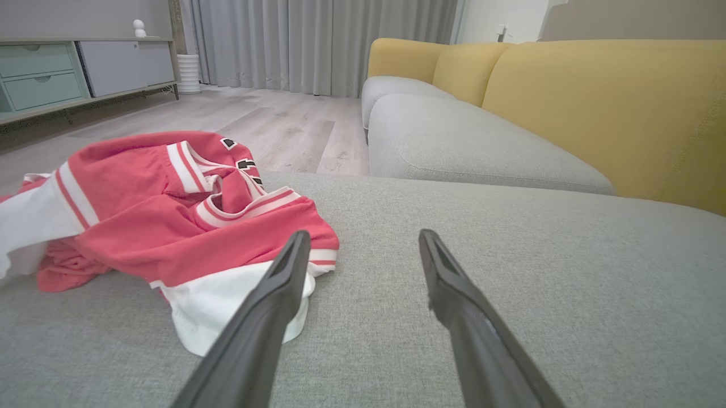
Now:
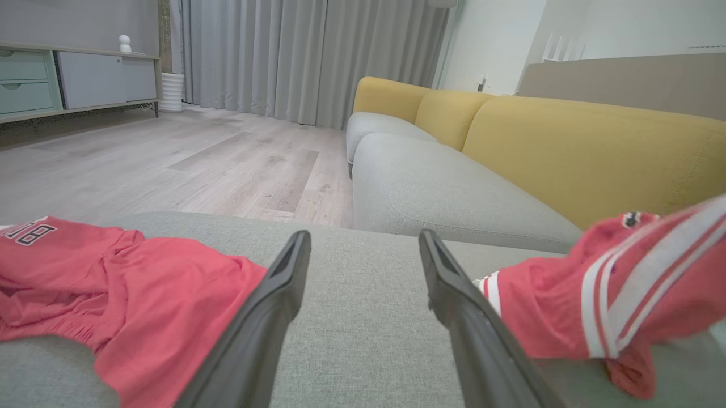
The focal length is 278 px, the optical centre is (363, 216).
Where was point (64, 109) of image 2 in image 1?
[92, 97]
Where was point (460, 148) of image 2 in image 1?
[479, 104]
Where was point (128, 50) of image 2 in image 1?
[143, 34]
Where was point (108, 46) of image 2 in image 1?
[123, 32]
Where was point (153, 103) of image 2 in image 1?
[172, 86]
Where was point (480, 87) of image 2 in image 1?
[500, 37]
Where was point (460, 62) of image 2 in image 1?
[478, 12]
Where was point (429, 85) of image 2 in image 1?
[446, 41]
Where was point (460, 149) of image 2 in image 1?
[479, 104]
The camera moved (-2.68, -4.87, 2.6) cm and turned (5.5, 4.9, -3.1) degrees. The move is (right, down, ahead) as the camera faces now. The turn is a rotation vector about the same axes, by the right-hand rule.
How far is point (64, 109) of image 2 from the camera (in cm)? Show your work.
In image 1: (92, 97)
Lens distortion: too large to triangulate
Estimated depth ≈ 151.4 cm
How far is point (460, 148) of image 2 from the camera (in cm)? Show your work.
In image 1: (479, 104)
Lens distortion: small
With the camera's turn undone = (479, 104) rotated by (-5.5, -4.9, 3.1) degrees = (454, 142)
Disparity in x = 454 − 460 = -6 px, too small to triangulate
Estimated depth ≈ 169.5 cm
